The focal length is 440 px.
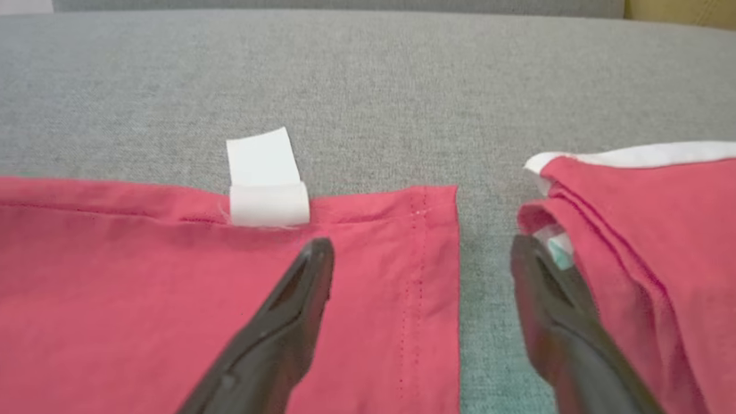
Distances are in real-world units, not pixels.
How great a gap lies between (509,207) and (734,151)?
0.295 ft

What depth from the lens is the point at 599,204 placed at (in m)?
0.12

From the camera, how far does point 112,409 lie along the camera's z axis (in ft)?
0.41

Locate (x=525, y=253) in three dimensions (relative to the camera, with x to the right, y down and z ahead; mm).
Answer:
(35, 10, 95)

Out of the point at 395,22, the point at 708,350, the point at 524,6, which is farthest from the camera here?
the point at 524,6

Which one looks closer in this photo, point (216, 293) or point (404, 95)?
point (216, 293)

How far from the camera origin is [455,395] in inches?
4.96

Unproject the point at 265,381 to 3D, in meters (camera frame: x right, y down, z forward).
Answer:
(-0.017, 0.029, 0.074)

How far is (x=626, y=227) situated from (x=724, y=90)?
18.0 centimetres

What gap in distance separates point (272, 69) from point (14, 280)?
140 millimetres

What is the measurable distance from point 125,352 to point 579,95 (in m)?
0.22

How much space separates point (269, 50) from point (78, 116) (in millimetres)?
95

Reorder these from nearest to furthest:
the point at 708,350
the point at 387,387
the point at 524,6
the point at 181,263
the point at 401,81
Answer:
the point at 708,350 < the point at 387,387 < the point at 181,263 < the point at 401,81 < the point at 524,6

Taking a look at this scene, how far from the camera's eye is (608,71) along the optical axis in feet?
0.76

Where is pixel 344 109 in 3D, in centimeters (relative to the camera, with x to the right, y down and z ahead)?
(-1.0, -4.5, 20.7)

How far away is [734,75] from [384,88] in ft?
0.68

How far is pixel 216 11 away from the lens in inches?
11.03

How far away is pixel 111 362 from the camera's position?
13.4 cm

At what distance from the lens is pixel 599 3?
1.291 feet

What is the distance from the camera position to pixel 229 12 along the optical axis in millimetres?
280

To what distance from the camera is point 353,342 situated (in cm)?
13.6

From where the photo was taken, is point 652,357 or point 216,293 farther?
point 216,293

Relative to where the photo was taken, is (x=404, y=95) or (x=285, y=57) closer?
(x=404, y=95)
